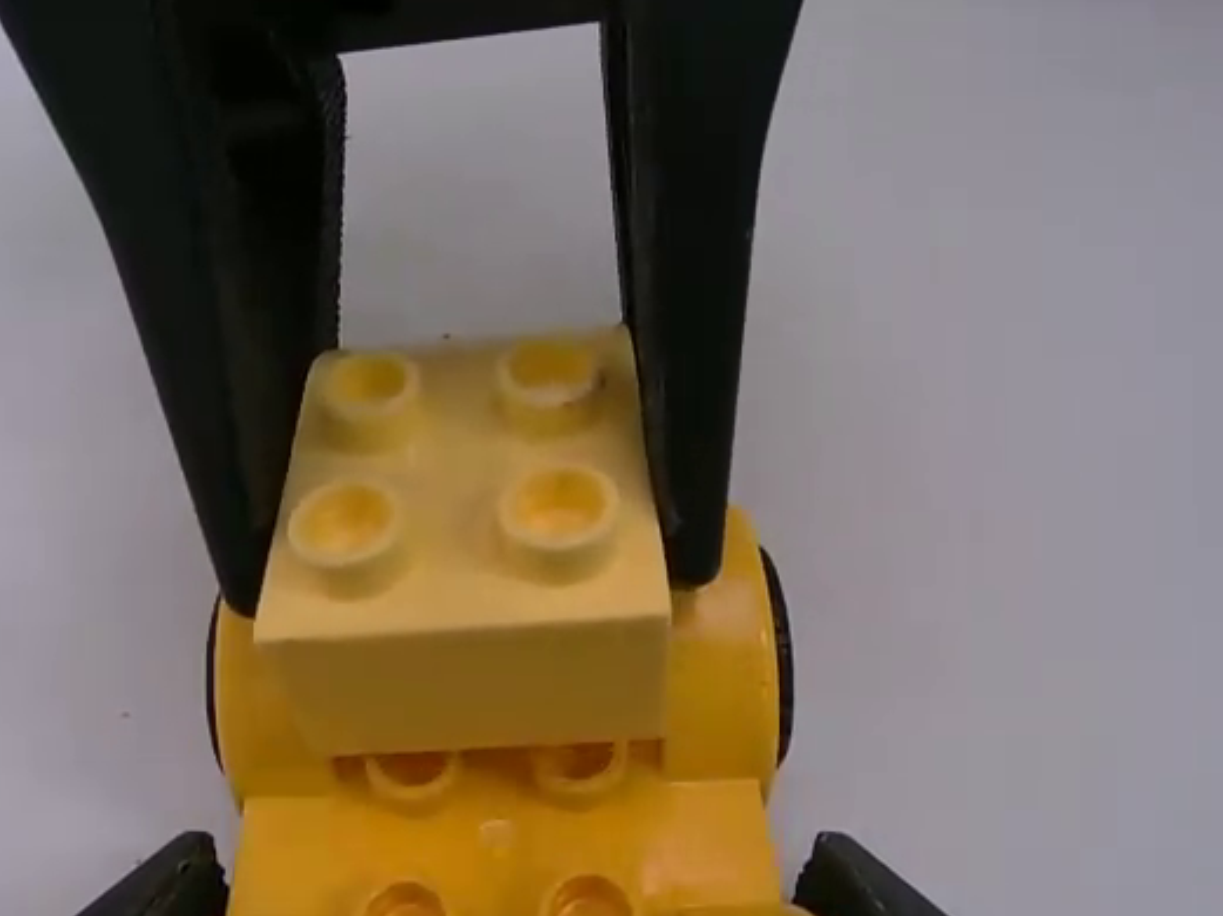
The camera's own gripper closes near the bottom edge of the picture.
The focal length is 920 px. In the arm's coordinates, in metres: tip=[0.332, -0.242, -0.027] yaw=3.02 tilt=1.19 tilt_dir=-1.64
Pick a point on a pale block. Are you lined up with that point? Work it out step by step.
Pale block: at (465, 670)
Going straight down, the gripper lands at: (503, 888)
Offset right in the picture ≈ 0.001 m
Offset up in the picture ≈ 0.007 m
Picture right, in the arm's axes = (cos(yaw), sin(yaw)) = (cos(3.02), sin(3.02)) = (-0.993, 0.121)
Picture up, in the arm's axes = (-sin(yaw), cos(yaw)) = (-0.121, -0.993)
Move = offset right × picture right + offset up × picture up = 0.001 × (-0.993, 0.121) + 0.007 × (-0.121, -0.993) = (-0.002, -0.007) m
New position = tip + move = (0.332, -0.242) + (-0.002, -0.007) = (0.330, -0.249) m
Length of the move = √((-0.002)² + (-0.007)²) = 0.007 m
Lined up (within 0.02 m)? 0.007 < 0.02, so yes
